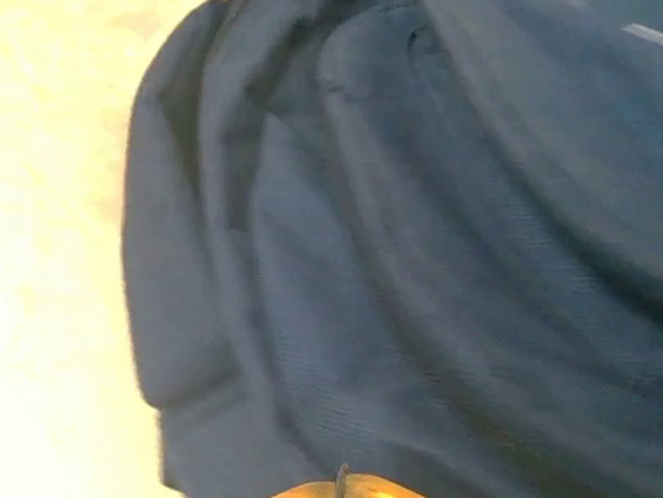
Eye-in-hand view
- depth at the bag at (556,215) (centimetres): 14.9
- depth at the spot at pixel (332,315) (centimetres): 16.2
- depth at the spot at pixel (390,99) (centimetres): 18.8
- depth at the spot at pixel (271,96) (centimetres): 20.7
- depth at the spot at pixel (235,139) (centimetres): 19.3
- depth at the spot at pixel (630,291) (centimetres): 14.1
